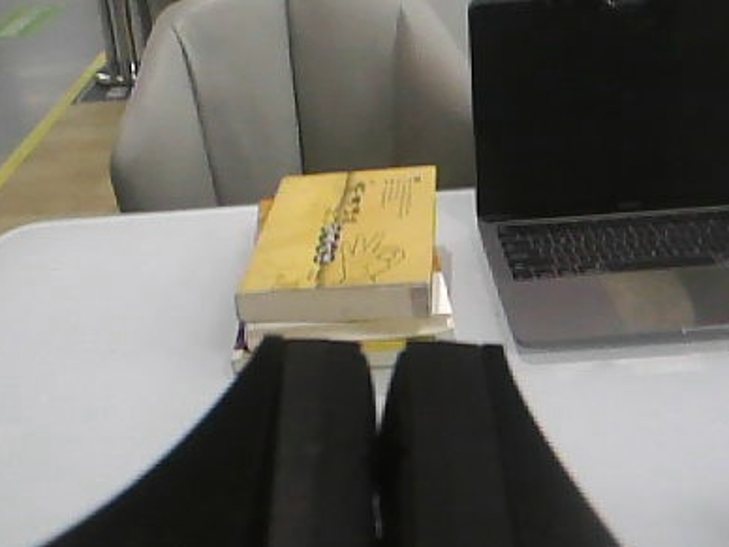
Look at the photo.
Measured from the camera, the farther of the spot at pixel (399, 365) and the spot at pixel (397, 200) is the spot at pixel (397, 200).
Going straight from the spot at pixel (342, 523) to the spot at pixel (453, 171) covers 1086 millimetres.
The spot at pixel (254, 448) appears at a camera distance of 93 millimetres.
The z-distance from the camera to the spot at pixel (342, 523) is 85 millimetres.
